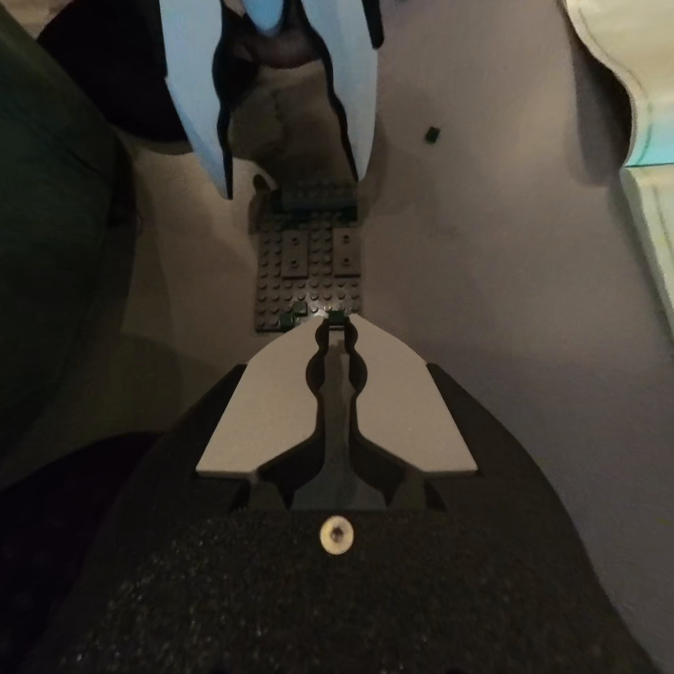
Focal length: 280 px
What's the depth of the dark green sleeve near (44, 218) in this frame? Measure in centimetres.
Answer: About 14.2 centimetres from the camera.
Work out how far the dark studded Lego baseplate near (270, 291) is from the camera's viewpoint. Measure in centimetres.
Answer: It's roughly 17.6 centimetres from the lens.
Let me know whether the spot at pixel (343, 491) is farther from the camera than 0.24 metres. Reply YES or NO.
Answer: NO
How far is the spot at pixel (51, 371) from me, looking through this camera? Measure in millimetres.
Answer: Its depth is about 156 millimetres.
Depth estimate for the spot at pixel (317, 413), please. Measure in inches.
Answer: I'd estimate 3.1 inches.
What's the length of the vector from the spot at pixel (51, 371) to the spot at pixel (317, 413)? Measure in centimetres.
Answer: About 17.1 centimetres, straight-line.
